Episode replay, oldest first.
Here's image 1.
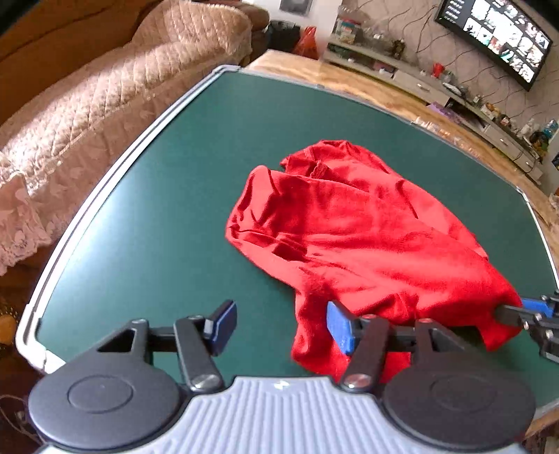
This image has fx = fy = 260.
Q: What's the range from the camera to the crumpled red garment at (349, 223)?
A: 218 millimeters.
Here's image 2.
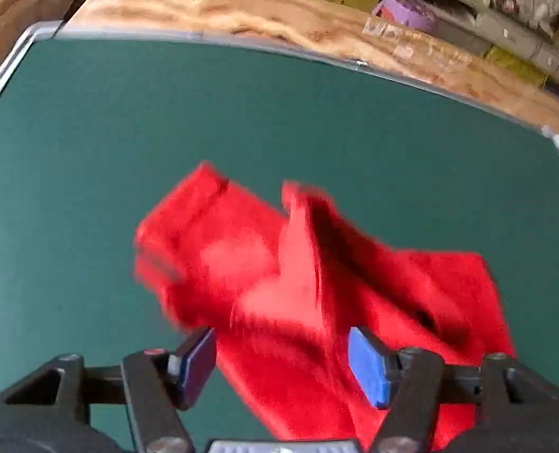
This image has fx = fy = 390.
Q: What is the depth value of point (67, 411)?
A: 63 millimeters.
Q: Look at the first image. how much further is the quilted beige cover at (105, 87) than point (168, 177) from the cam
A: 269 millimeters.
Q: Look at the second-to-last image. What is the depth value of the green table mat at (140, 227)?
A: 225 millimeters.
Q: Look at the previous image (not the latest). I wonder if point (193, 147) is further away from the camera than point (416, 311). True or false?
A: True.
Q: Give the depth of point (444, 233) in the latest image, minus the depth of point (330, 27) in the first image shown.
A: -1132 millimeters.
